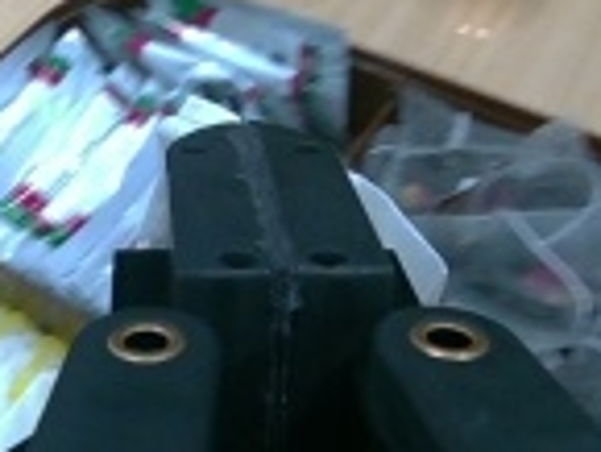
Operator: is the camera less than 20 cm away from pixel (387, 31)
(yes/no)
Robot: no
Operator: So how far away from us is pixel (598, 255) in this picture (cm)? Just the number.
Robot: 24.8
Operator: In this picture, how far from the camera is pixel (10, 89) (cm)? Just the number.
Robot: 31.5
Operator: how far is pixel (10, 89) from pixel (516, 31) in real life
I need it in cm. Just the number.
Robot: 21.5
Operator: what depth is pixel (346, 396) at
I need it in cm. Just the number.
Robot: 9.1
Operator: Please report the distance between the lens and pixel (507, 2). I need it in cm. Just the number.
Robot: 41.0
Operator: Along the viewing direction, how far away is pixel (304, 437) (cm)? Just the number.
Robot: 9.1
